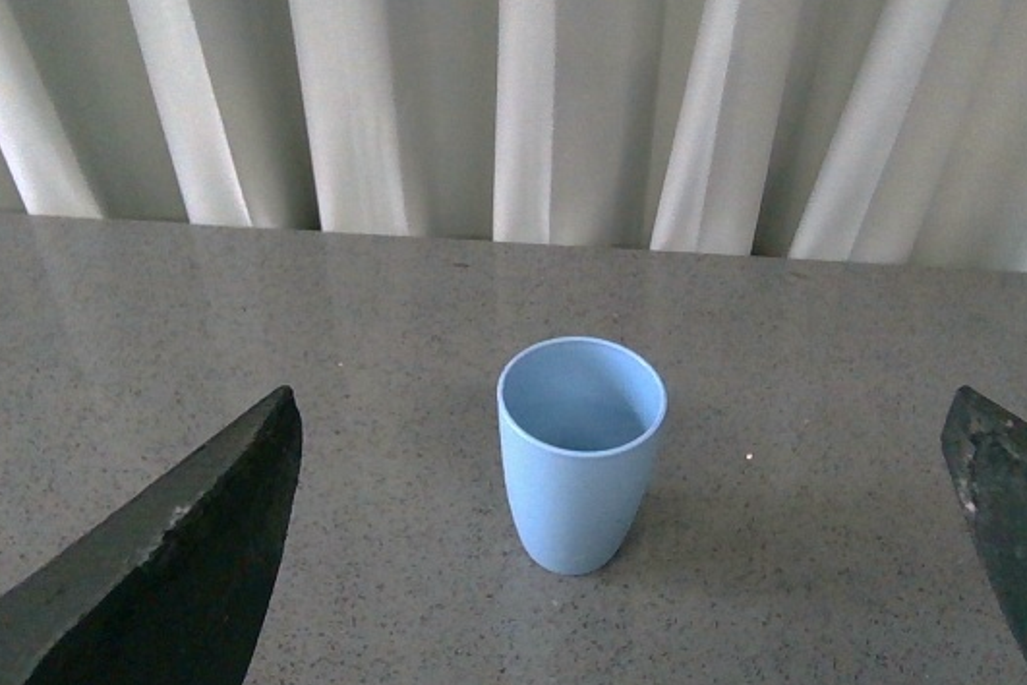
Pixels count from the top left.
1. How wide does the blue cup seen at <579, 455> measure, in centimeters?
6.8 centimeters
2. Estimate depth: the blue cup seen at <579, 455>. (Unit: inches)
12.6 inches
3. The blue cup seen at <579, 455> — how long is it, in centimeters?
11.8 centimeters
